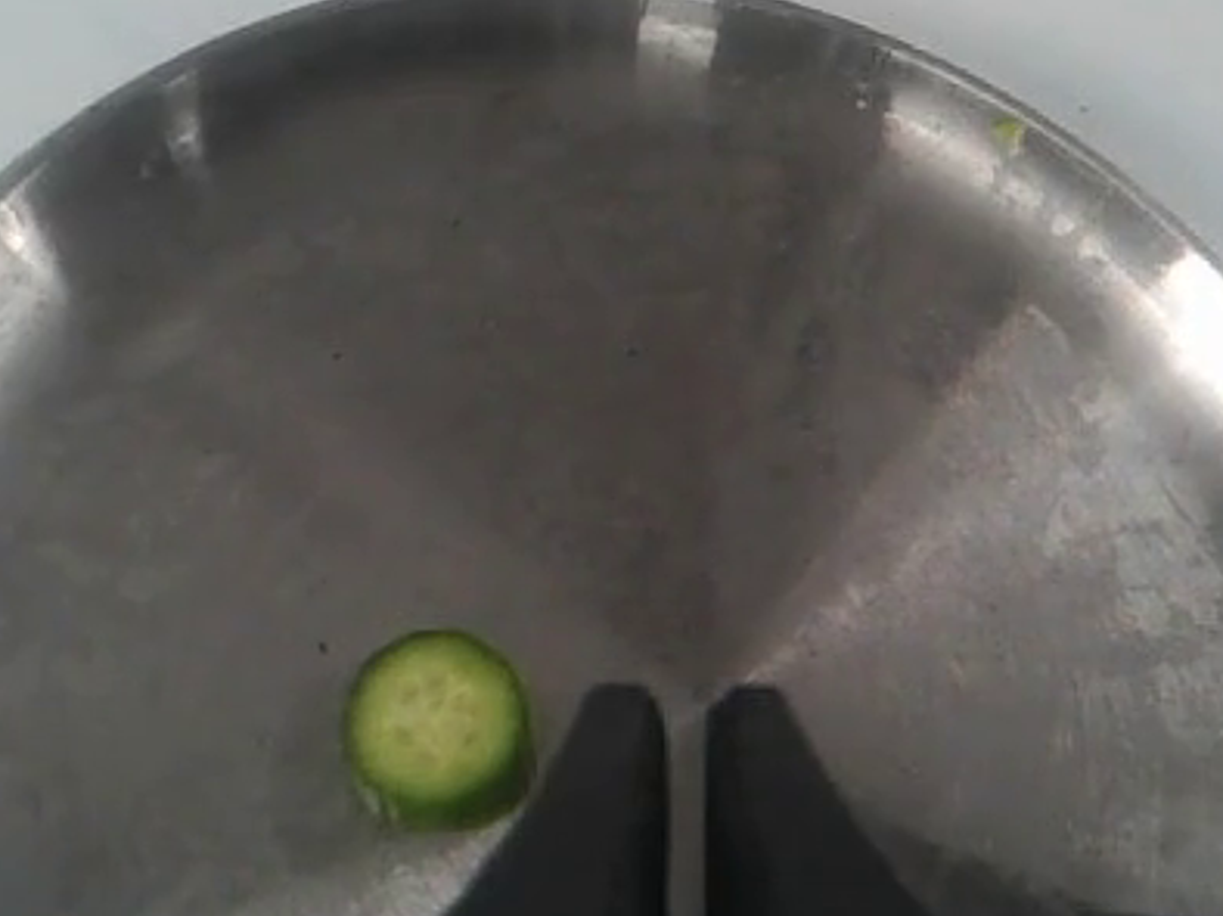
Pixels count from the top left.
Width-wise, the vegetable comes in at 2.6 centimeters.
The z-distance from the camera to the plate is 23.5 centimeters.
